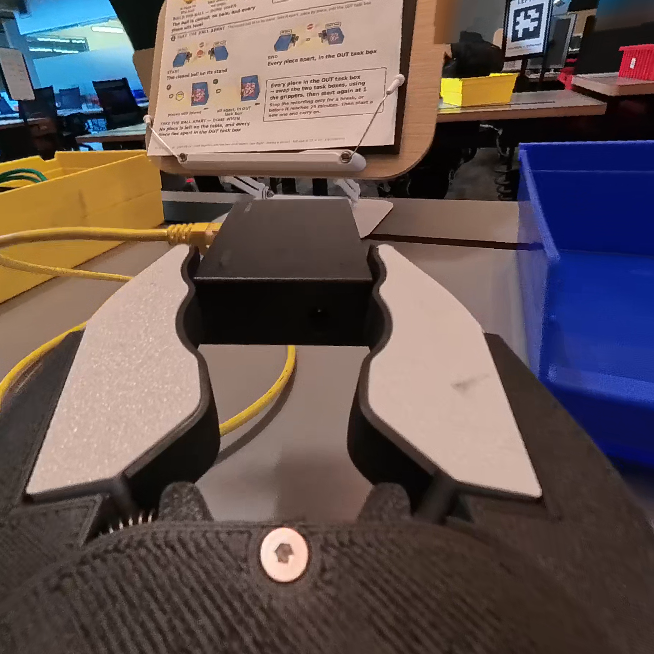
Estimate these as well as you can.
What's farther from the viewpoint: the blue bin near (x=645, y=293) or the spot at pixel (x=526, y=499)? The blue bin near (x=645, y=293)
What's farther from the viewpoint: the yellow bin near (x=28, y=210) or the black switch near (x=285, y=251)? The yellow bin
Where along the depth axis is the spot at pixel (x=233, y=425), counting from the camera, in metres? Around 0.227 m
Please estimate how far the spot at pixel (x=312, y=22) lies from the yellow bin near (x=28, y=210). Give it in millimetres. Around 347 mm
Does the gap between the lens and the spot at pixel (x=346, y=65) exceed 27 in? No
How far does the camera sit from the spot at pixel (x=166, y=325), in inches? Around 3.5 in
